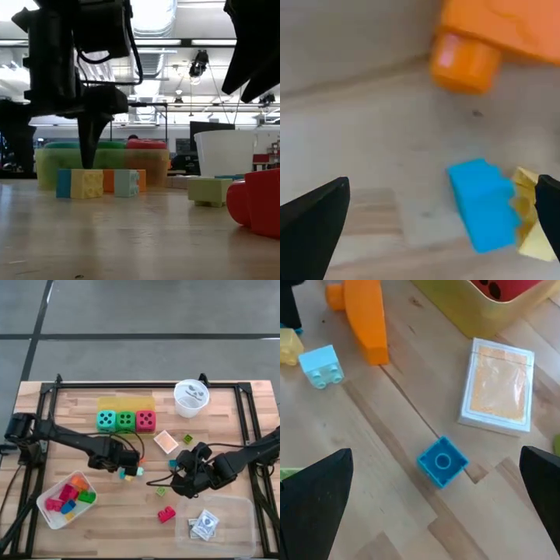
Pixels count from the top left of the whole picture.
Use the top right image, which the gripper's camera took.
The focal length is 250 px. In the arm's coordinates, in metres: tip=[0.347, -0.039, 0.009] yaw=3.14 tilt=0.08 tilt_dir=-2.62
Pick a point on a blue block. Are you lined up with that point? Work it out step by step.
Blue block: at (483, 204)
Spot straight below the gripper: (434, 164)
Offset right in the picture ≈ 0.017 m
Offset up in the picture ≈ -0.006 m
Picture right, in the arm's axes = (cos(yaw), sin(yaw)) = (cos(3.14), sin(3.14)) = (-1.000, 0.002)
Picture up, in the arm's axes = (-sin(yaw), cos(yaw)) = (-0.002, -1.000)
Move = offset right × picture right + offset up × picture up = 0.017 × (-1.000, 0.002) + (-0.006) × (-0.002, -1.000) = (-0.017, 0.006) m
Target = tip + move = (0.347, -0.039) + (-0.017, 0.006) = (0.330, -0.033) m
Length of the move = √((-0.017)² + 0.006²) = 0.018 m
Lined up (within 0.02 m)? 0.018 < 0.02, so yes
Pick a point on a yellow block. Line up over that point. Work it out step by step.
Yellow block: at (530, 225)
Spot straight below the gripper: (434, 164)
Offset right in the picture ≈ 0.040 m
Offset up in the picture ≈ -0.019 m
Picture right, in the arm's axes = (cos(yaw), sin(yaw)) = (cos(3.14), sin(3.14)) = (-1.000, 0.002)
Picture up, in the arm's axes = (-sin(yaw), cos(yaw)) = (-0.002, -1.000)
Move = offset right × picture right + offset up × picture up = 0.040 × (-1.000, 0.002) + (-0.019) × (-0.002, -1.000) = (-0.040, 0.019) m
Target = tip + move = (0.347, -0.039) + (-0.040, 0.019) = (0.307, -0.020) m
Length of the move = √((-0.040)² + 0.019²) = 0.044 m
Lined up already (within 0.02 m)? 0.044 ≥ 0.02, so no
